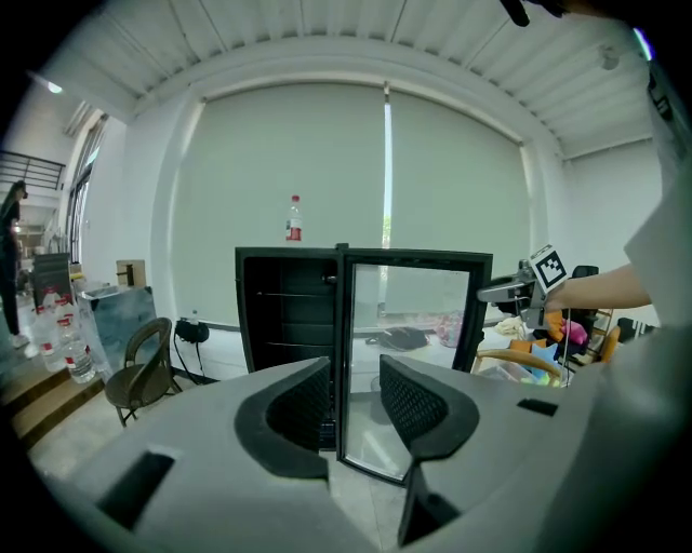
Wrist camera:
(1) I want to know how far the fridge at [287, 314] is from the camera. In millimetres, please. Digits only.
Solution: 820
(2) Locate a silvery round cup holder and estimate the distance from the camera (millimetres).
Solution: not in this picture
